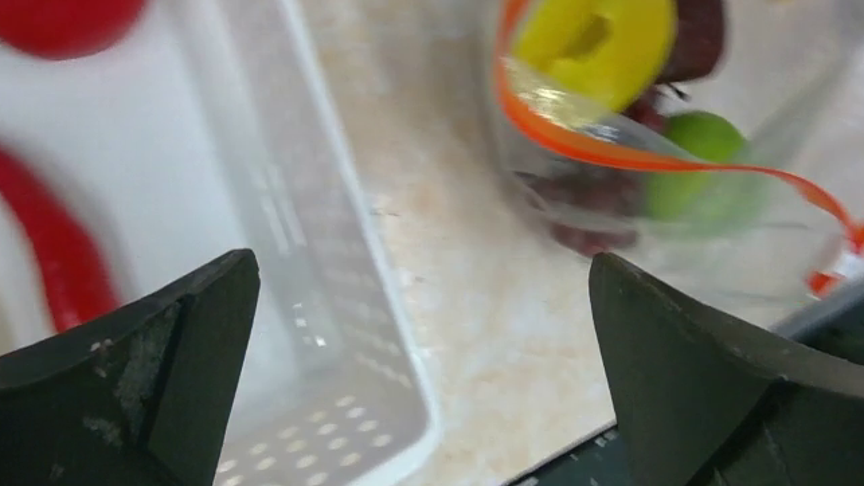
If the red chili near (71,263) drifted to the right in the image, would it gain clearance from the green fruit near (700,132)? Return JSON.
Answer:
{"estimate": "no"}
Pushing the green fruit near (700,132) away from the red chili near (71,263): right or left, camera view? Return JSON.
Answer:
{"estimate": "right"}
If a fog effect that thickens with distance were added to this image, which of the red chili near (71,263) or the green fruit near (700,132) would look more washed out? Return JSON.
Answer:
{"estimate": "the green fruit"}
